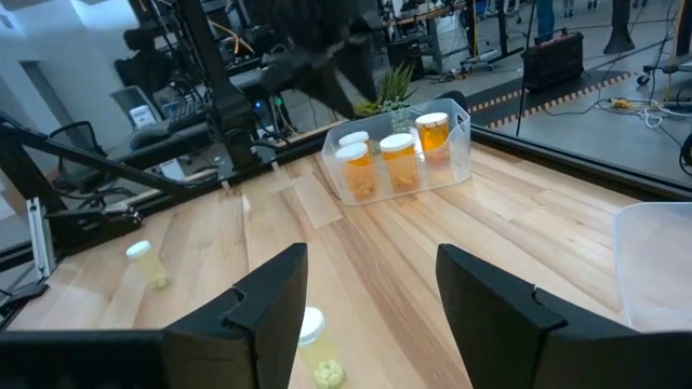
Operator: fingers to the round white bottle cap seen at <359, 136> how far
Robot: 43.2 centimeters.
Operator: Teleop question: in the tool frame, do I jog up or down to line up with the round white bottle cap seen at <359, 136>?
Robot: Down.
